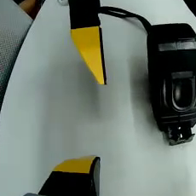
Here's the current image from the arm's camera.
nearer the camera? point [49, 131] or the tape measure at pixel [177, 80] tape measure at pixel [177, 80]
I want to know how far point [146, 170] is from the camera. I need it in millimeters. 162
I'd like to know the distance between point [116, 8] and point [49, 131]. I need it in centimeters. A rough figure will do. 22
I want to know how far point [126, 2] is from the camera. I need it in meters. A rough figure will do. 0.30
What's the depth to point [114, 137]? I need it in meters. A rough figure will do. 0.19
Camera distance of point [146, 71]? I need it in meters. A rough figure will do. 0.21
